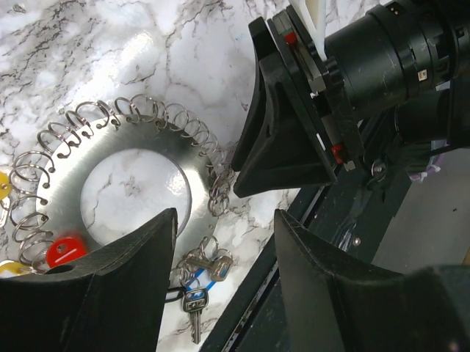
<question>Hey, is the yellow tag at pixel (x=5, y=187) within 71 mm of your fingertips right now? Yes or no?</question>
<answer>no</answer>
